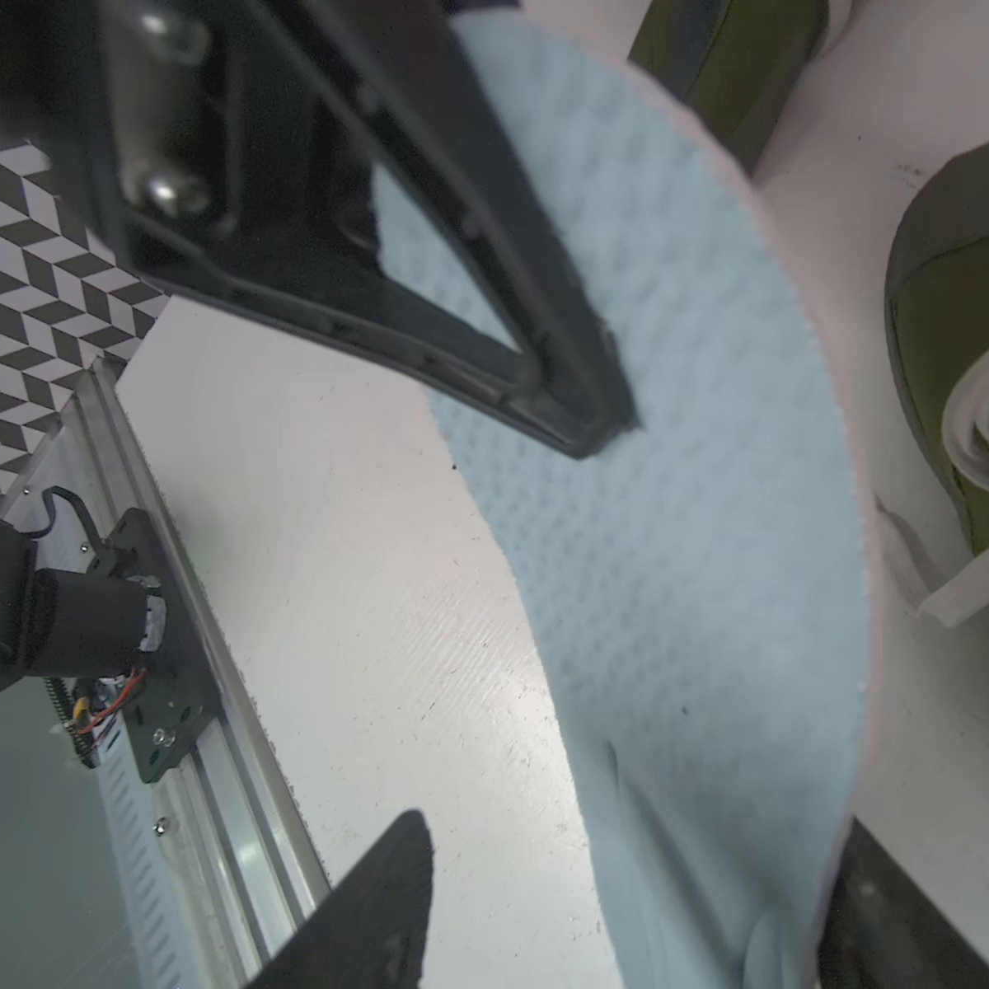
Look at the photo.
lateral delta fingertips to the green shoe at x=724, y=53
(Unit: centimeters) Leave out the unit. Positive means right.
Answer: 5.9
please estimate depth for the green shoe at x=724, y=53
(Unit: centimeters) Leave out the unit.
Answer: 22.4
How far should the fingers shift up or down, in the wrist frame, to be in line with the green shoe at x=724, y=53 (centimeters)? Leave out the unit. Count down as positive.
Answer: -14.1
